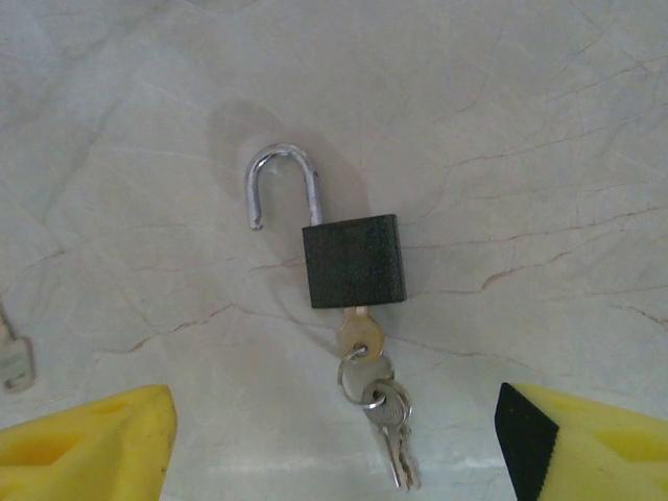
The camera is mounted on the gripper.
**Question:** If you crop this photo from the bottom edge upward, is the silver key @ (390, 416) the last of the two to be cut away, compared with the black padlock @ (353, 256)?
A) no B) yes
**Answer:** A

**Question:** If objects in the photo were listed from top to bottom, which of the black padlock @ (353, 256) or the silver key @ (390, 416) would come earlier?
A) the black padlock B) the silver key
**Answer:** A

